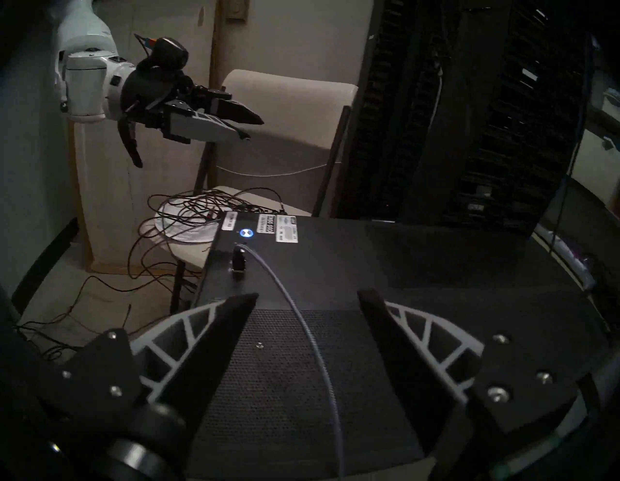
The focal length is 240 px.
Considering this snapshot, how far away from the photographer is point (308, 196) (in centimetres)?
126.0

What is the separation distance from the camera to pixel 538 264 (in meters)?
0.382

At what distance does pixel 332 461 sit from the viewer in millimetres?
142

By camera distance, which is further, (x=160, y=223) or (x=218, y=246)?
(x=160, y=223)

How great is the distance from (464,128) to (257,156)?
0.927m

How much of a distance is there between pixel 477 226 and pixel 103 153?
4.240 feet

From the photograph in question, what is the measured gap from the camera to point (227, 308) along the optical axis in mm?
96

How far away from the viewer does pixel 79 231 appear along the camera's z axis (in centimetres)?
94.2

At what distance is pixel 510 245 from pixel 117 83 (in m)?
0.704

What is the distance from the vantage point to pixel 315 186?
48.69 inches

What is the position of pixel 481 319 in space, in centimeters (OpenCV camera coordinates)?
(21.7, 10.4, 26.4)

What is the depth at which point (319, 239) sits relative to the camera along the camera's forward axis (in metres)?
0.349

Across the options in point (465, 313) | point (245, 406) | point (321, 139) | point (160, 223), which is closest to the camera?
point (245, 406)

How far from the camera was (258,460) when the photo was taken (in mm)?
136

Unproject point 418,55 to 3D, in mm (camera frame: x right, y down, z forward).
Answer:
(428, -689, 793)

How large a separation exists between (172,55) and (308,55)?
858 mm

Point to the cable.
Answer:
(295, 312)

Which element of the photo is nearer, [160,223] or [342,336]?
[342,336]
